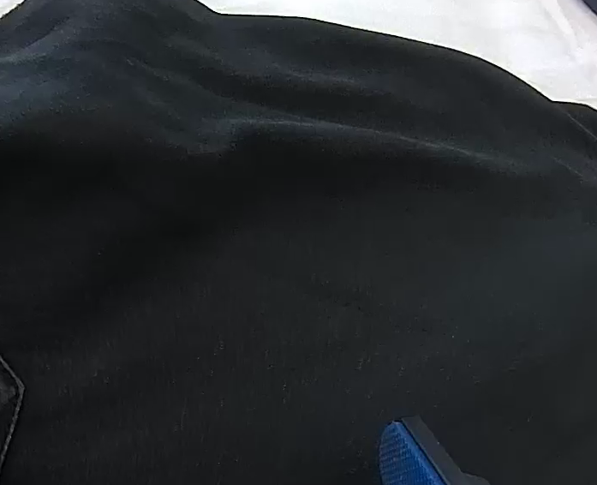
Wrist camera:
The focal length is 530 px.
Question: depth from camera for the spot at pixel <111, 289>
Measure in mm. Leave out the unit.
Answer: 132

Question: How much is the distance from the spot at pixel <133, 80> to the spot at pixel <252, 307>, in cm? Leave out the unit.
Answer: 8.4

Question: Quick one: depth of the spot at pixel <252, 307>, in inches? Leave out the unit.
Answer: 5.8

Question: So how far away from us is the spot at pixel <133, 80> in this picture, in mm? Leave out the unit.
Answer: 164

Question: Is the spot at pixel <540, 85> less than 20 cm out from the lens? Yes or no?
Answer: no

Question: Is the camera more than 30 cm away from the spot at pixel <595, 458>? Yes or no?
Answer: no

